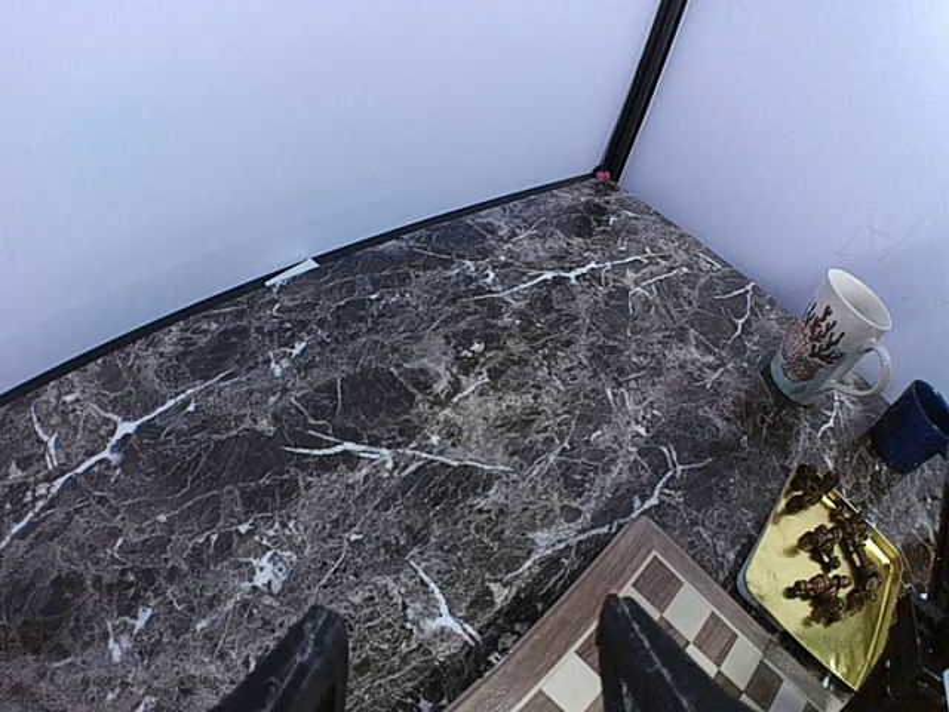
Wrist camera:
the gold tray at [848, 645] position wrt fingertips:
Right by 33.0 centimeters, then down by 26.1 centimeters, then forward by 11.3 centimeters.
